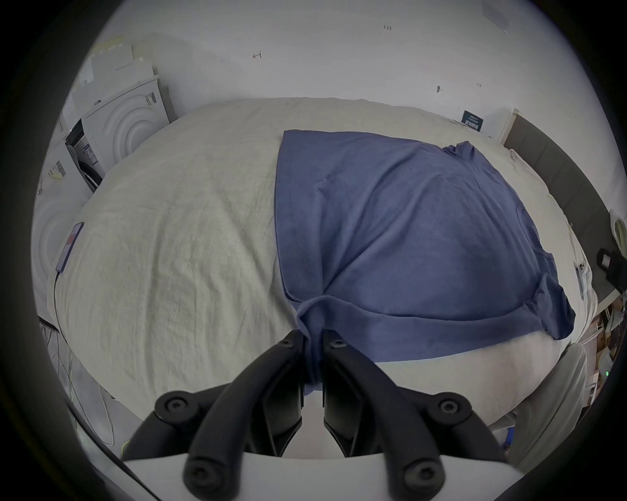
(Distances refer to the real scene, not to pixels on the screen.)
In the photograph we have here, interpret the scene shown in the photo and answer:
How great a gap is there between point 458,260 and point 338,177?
0.216 m

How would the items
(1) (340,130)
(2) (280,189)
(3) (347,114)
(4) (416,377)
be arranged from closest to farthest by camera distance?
(4) (416,377) < (2) (280,189) < (1) (340,130) < (3) (347,114)

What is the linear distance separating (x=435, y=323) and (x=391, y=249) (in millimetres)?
98

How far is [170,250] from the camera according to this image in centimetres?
20.2

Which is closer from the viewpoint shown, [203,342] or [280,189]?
[203,342]

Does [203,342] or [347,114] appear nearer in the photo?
[203,342]

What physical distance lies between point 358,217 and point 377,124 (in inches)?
17.36

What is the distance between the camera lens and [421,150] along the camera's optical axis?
0.365 meters

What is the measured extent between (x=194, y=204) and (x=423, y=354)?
36.2cm

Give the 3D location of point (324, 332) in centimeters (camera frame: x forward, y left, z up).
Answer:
(10.2, -0.6, -4.8)

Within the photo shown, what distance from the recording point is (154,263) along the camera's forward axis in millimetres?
191

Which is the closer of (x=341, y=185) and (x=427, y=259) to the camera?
(x=427, y=259)

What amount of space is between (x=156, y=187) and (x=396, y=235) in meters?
0.451

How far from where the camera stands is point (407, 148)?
0.354 metres

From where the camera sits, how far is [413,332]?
0.155 metres

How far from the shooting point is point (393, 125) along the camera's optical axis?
0.470 metres

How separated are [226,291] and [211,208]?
137mm

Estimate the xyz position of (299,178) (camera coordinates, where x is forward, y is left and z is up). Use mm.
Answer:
(273, 23, 112)

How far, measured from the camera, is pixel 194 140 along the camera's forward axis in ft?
1.282

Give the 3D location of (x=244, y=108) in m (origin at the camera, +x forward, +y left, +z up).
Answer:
(0.576, 0.283, 0.585)

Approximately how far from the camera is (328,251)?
0.665 ft

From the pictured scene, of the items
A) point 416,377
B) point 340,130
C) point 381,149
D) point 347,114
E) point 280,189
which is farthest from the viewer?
point 347,114

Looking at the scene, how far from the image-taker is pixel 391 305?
6.73 inches
